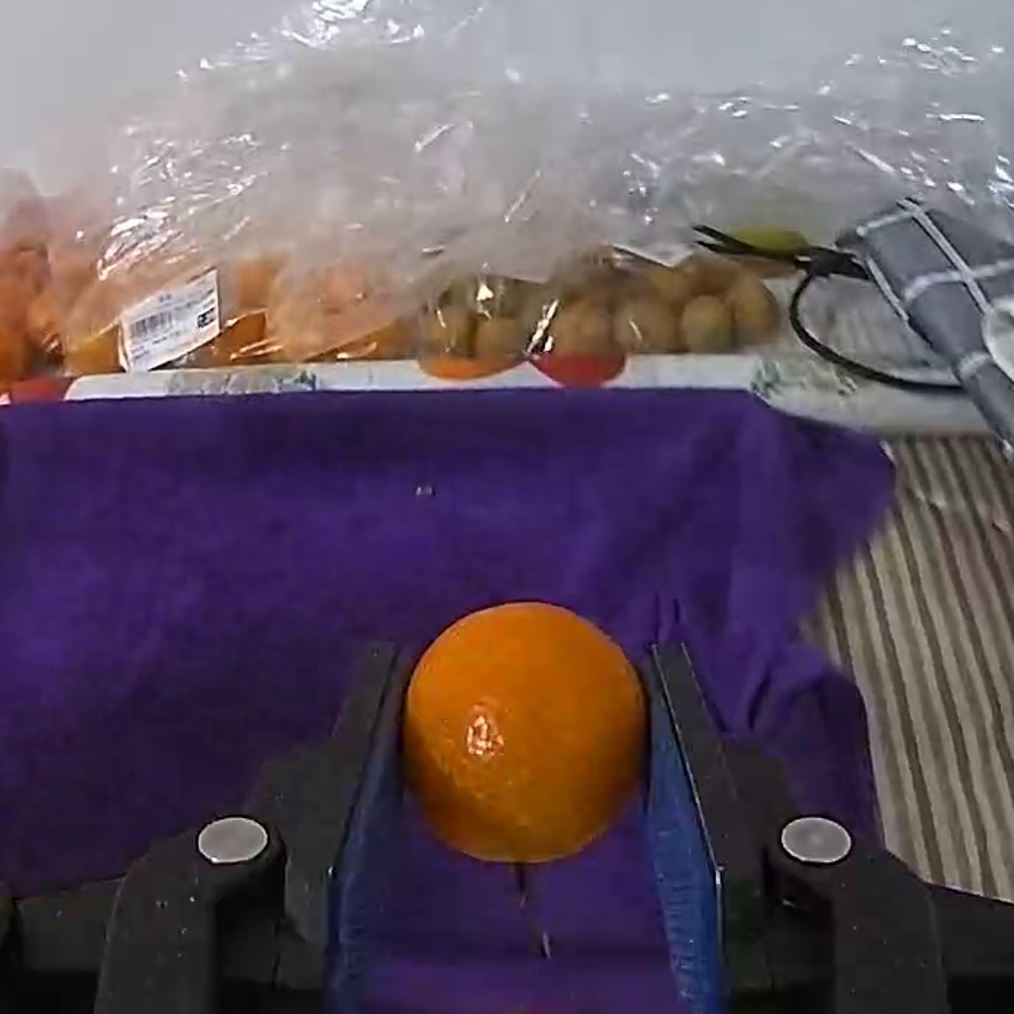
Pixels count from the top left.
- From this vantage point, how far off is the larger orange @ column 525, row 709? Reply in plain English.
- From where the picture was taken, the larger orange @ column 525, row 709 is about 99 mm away.
- Estimate the larger orange @ column 525, row 709's real width, not how big it looks in the image. Reply in plain English.
- Measured across, the larger orange @ column 525, row 709 comes to 28 mm.
